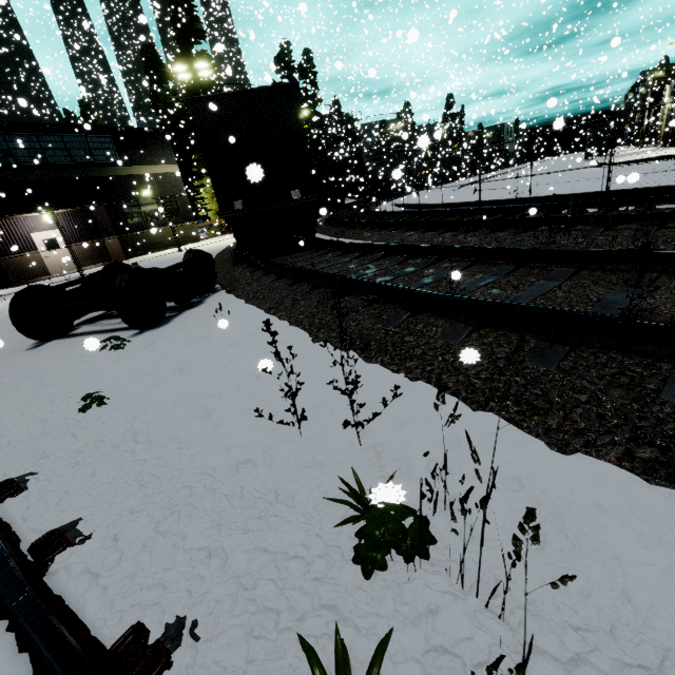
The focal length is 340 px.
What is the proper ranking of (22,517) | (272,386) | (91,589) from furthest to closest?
(272,386) → (22,517) → (91,589)

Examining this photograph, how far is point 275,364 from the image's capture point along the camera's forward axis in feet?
11.7

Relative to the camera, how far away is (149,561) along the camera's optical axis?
156 centimetres

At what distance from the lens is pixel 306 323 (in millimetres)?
4496

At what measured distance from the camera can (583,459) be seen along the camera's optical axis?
179 cm

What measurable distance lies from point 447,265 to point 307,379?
372 cm

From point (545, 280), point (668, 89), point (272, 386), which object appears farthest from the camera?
point (668, 89)

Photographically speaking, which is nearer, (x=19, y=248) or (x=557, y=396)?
(x=557, y=396)

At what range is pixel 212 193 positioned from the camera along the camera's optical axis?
2912cm

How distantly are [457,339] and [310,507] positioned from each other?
2.00 meters

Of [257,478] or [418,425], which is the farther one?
[418,425]

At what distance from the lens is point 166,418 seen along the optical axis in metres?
2.92

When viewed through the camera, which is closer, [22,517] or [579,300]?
[22,517]

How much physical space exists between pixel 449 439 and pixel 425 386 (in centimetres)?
63

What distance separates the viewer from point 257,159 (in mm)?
10367

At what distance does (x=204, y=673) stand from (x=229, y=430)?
157 cm

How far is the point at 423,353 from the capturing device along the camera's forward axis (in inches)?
121

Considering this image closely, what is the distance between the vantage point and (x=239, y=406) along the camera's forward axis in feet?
9.48

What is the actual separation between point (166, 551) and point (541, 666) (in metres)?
1.55

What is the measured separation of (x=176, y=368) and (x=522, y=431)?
350cm

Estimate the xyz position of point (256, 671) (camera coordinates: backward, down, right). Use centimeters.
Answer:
(-111, 110, -27)

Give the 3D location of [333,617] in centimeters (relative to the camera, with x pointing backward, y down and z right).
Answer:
(-125, 104, -1)

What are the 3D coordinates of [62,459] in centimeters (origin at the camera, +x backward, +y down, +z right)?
(-247, 89, -201)
